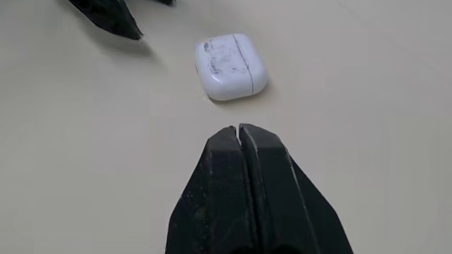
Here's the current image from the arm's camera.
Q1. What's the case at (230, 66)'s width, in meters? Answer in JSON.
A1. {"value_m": 0.044}

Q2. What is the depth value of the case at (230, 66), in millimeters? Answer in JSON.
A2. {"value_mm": 239}

